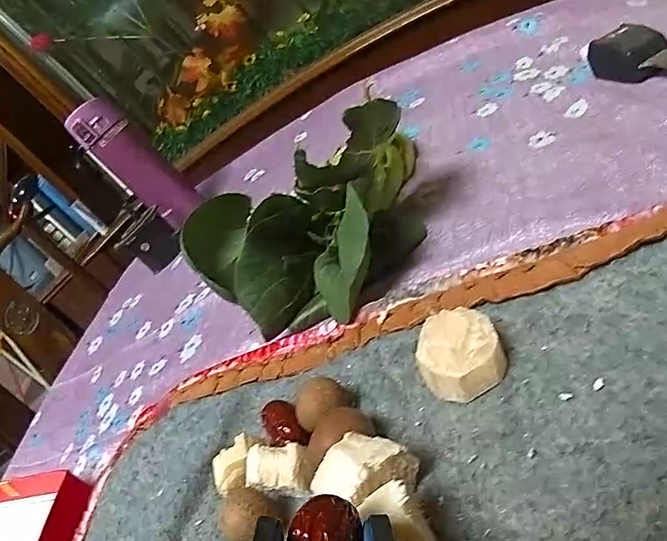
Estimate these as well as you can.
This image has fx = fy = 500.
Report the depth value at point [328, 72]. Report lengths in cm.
125.2 cm

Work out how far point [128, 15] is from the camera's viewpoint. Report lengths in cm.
126.6 cm

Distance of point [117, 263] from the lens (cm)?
159.1 cm

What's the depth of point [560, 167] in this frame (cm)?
24.9 cm

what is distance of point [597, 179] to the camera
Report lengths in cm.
22.4 cm

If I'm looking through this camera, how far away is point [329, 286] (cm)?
25.4 cm

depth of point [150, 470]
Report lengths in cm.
25.0 cm

